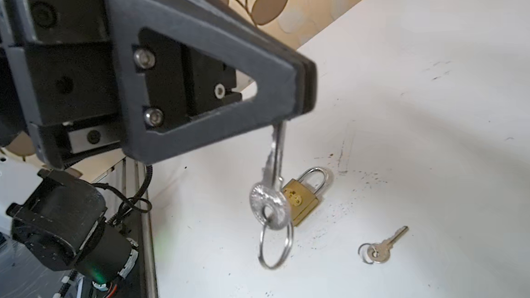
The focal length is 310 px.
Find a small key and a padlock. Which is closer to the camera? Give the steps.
Small key: pixel (380, 251), depth: about 27.8 cm
Padlock: pixel (304, 199), depth: about 34.5 cm
Depths: 27.8 < 34.5
Closer: small key
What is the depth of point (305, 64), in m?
0.095
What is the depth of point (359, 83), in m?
0.462
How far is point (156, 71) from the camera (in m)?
0.119
